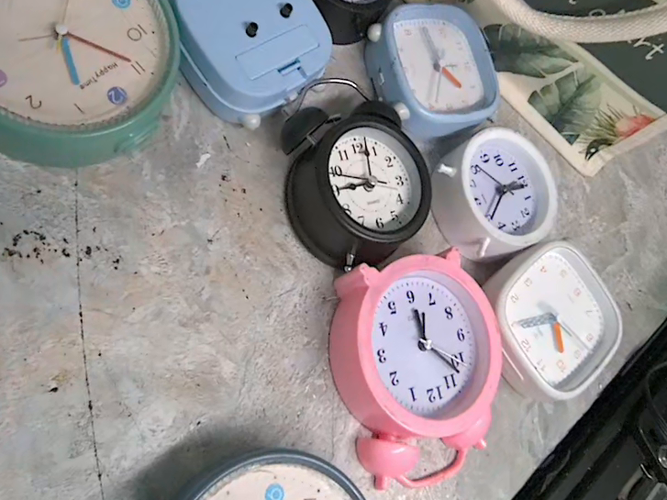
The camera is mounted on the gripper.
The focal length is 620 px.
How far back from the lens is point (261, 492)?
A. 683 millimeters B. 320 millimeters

B

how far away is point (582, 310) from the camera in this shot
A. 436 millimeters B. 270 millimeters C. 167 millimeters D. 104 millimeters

A

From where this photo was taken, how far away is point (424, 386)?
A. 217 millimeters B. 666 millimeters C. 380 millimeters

C

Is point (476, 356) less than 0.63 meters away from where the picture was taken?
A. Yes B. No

A

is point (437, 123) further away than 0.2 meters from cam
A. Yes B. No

A

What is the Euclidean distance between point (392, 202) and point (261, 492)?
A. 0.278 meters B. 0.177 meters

B

